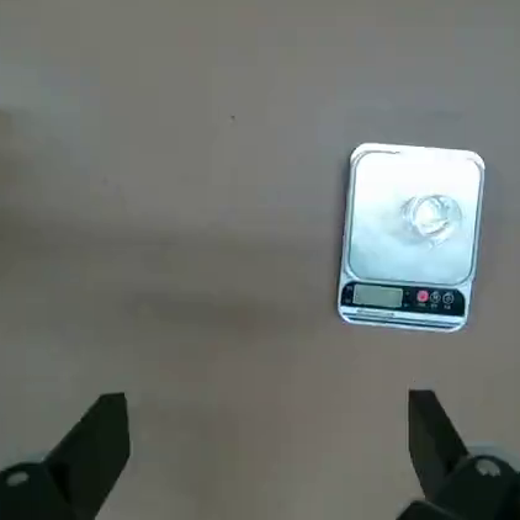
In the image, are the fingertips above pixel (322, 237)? no
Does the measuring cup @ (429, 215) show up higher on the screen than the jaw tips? yes
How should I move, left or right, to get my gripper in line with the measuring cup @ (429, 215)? right
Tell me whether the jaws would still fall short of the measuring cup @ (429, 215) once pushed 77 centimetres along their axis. no
